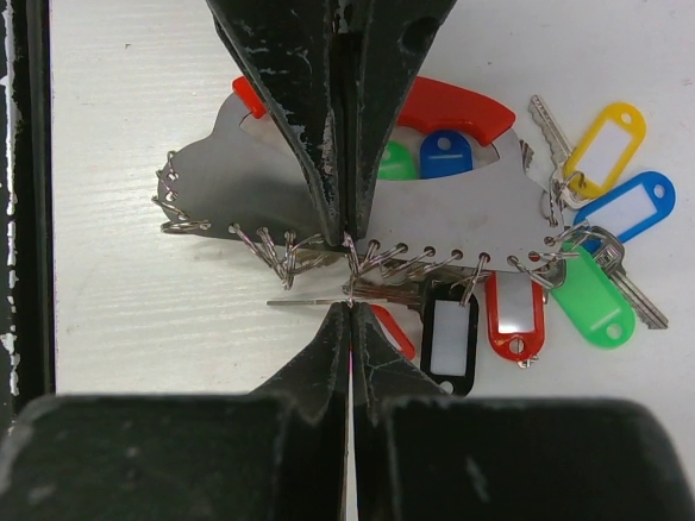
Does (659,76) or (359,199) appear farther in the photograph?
(659,76)

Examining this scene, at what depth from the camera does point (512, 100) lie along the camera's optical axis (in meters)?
0.201

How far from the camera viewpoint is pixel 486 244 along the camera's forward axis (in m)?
0.166

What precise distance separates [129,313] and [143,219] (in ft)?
0.128

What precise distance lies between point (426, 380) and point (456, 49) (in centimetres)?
16.9

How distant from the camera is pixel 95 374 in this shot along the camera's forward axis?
0.187 meters

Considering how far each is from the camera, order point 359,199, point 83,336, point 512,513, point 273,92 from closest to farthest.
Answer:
point 512,513, point 273,92, point 359,199, point 83,336

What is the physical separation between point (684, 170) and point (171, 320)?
229mm

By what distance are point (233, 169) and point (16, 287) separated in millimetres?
104

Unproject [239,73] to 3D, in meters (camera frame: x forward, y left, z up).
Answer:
(0.200, 0.046, 0.081)

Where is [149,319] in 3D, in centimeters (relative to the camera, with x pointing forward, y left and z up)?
(19.0, 8.0, -2.4)

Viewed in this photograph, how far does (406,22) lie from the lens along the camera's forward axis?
84mm

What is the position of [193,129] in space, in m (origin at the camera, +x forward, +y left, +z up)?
(0.198, 0.066, 0.056)

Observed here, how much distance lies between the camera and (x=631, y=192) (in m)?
0.197

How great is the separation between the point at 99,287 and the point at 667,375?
0.238m

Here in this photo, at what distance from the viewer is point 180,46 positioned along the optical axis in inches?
7.97

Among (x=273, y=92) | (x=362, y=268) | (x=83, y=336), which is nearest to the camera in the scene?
(x=273, y=92)

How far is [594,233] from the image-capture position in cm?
19.2

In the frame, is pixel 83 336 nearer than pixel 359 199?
No

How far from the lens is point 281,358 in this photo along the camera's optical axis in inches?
7.42

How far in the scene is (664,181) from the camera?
0.197 m

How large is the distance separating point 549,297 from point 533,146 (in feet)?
0.215

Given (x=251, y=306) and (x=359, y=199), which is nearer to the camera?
(x=359, y=199)
